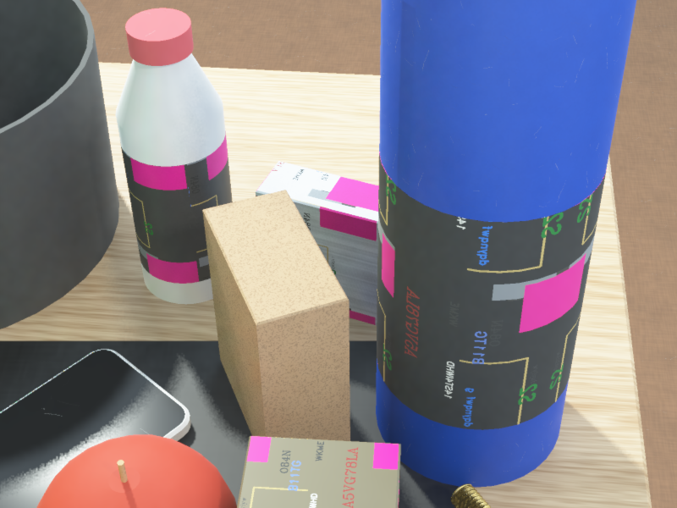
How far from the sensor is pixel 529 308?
437 millimetres

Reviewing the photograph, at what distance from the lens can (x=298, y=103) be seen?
0.743 metres

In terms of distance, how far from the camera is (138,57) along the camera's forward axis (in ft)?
1.696

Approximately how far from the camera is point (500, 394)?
0.467 meters

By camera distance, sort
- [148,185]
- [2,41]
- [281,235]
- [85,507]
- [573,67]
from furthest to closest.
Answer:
[2,41], [148,185], [281,235], [85,507], [573,67]

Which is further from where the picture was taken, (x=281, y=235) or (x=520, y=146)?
(x=281, y=235)

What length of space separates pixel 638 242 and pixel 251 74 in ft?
4.140

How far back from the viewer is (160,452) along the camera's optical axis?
43.4 centimetres

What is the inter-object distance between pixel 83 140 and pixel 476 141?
262mm

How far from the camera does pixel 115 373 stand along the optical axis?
1.811 ft

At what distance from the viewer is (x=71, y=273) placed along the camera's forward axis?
0.604 meters

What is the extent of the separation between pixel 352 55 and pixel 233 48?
9.90 inches

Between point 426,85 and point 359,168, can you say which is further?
point 359,168

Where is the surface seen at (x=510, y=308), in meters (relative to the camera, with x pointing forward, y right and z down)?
(0.435, 0.066, 0.021)

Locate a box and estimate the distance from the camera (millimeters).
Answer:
(279, 320), 452 millimeters

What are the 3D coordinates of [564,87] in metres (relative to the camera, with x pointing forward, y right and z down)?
(0.372, 0.074, -0.055)

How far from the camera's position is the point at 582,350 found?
1.876 ft

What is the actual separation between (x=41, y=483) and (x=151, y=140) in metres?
0.164
